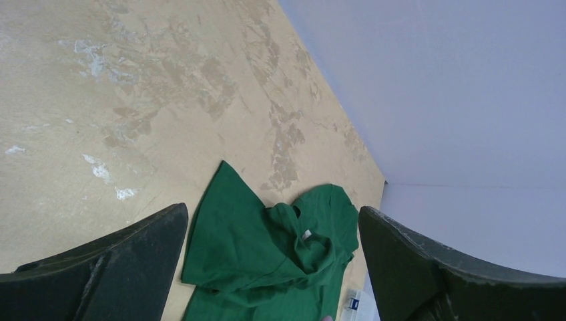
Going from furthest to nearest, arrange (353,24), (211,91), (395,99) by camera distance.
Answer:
(395,99)
(353,24)
(211,91)

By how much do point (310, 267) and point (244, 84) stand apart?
1.055 ft

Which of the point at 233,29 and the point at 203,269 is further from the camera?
the point at 233,29

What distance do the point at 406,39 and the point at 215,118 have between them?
16.07 inches

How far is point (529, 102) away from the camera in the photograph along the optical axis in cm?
60.6

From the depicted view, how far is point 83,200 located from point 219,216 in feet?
0.586

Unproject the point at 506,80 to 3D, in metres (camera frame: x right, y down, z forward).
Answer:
(0.447, -0.164, 0.578)

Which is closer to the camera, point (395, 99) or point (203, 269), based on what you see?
point (203, 269)

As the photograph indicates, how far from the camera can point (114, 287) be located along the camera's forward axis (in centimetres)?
8.5

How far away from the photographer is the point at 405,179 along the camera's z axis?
40.25 inches

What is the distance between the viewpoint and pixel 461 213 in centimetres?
90.8

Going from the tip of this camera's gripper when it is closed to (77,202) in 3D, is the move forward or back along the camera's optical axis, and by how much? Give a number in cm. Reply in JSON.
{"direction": "forward", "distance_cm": 15.4}

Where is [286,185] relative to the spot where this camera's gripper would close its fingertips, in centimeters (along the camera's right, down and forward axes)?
(0.7, 2.4, 43.7)

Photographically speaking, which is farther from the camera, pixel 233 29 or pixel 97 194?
pixel 233 29

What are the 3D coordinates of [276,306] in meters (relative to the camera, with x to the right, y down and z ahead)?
(-0.019, 0.279, 0.554)

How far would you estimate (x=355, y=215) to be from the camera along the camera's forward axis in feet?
2.648

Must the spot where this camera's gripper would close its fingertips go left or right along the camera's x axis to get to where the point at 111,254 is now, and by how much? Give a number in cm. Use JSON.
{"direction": "left", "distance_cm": 4.4}

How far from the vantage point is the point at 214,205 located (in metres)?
0.436

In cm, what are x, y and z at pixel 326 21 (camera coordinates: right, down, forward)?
(8.1, -28.7, 58.7)

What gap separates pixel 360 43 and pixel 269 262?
0.473m

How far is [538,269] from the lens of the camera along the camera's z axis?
738 millimetres

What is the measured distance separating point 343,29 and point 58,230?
574 mm

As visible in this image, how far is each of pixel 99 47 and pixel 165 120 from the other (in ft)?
0.351

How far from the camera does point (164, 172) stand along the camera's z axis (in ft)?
1.245

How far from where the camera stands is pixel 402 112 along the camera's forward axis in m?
0.744

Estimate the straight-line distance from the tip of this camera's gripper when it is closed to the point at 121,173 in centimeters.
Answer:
26.6

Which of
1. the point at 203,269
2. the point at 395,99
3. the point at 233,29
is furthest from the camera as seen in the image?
the point at 395,99
